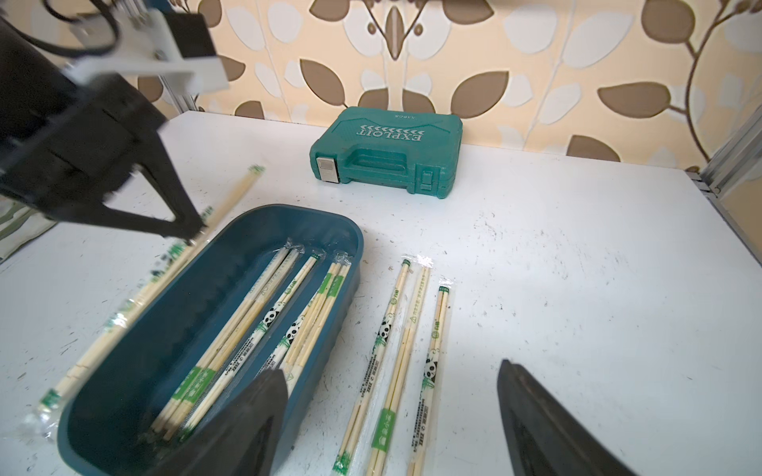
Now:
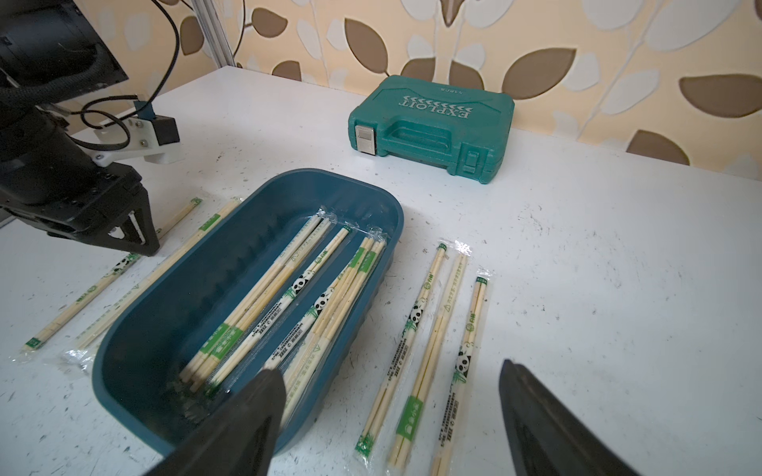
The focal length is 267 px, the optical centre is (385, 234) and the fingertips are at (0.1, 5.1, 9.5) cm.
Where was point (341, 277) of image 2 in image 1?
[311, 304]
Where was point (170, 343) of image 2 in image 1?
[141, 394]
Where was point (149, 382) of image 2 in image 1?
[119, 438]
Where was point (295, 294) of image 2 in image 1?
[267, 327]
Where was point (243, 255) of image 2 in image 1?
[211, 296]
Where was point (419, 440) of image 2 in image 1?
[394, 450]
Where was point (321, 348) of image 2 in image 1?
[295, 376]
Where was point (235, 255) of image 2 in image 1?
[203, 297]
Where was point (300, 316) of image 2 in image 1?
[272, 348]
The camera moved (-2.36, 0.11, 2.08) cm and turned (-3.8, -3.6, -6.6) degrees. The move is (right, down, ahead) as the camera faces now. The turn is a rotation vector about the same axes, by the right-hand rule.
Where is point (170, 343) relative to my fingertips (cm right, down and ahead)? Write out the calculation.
Match in image 1: (141, 394)
Lens distortion: small
Without the rotation = (141, 394) rotated by (3.8, 3.6, 6.6) degrees = (163, 338)
Disparity in x = 163 - 170 = -7 px, too small to triangulate
Depth by eye: about 23.7 cm
Right of the camera: about -19.2 cm
Down from the camera: about 9.1 cm
From the fingertips = (right, down, depth) - fingertips = (-19.2, 9.1, 23.7) - (0.1, 5.1, 9.5) = (-19.3, 4.0, 14.2) cm
Would closing now pinch that exact spot? no
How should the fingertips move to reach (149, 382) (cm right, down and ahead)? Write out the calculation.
Match in image 1: (119, 438)
Lens distortion: small
Without the rotation = (119, 438) rotated by (3.8, 3.6, 6.6) degrees = (142, 373)
Disparity in y = 373 - 382 = -9 px, too small to triangulate
Depth by eye: about 21.4 cm
Right of the camera: about -19.0 cm
Down from the camera: about 11.2 cm
From the fingertips = (right, down, depth) - fingertips = (-19.0, 11.2, 21.4) - (0.1, 5.1, 9.5) = (-19.1, 6.1, 11.9) cm
Would closing now pinch that exact spot? no
